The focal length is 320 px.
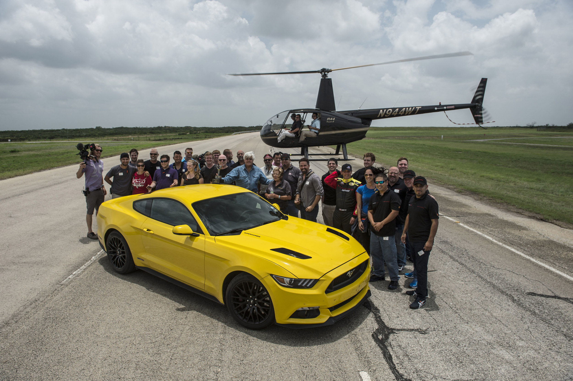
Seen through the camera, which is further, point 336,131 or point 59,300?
point 336,131

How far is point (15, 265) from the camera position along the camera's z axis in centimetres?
562

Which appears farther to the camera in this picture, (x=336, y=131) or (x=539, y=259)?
(x=336, y=131)

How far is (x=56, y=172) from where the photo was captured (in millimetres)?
17938

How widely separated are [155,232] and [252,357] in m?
2.37

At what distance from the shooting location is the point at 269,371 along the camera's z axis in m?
3.14

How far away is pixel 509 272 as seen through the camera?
5.45 metres

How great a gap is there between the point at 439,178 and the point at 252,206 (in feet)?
46.3

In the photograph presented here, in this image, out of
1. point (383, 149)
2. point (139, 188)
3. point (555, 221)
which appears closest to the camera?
point (139, 188)

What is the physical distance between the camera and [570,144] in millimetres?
44375

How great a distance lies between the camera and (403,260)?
561 cm

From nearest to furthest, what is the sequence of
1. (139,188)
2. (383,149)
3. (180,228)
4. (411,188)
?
1. (180,228)
2. (411,188)
3. (139,188)
4. (383,149)

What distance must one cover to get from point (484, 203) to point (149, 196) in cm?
1064

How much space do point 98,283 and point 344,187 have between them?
4.23m

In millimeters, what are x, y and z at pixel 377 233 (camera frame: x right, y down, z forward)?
(1401, 661, 4980)

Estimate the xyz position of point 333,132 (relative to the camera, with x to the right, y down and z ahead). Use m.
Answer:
(2.02, -2.53, 14.05)

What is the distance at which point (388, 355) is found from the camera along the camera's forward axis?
3.38 meters

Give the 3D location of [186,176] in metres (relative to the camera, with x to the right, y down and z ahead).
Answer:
(-2.24, -0.32, 7.25)

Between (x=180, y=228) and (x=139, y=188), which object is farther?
(x=139, y=188)

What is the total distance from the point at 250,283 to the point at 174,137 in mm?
79369

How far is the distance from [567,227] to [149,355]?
400 inches

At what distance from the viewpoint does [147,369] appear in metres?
3.16

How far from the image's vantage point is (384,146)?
39.8 meters
